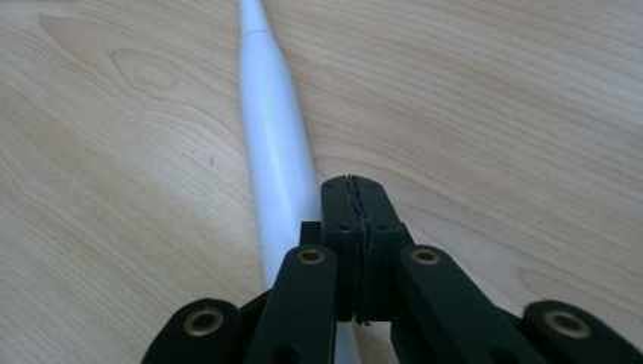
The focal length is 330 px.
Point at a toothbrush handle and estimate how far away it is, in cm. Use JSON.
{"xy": [276, 152], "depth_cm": 12.7}
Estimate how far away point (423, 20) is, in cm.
16.7
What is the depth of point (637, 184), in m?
0.129
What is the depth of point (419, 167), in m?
0.138
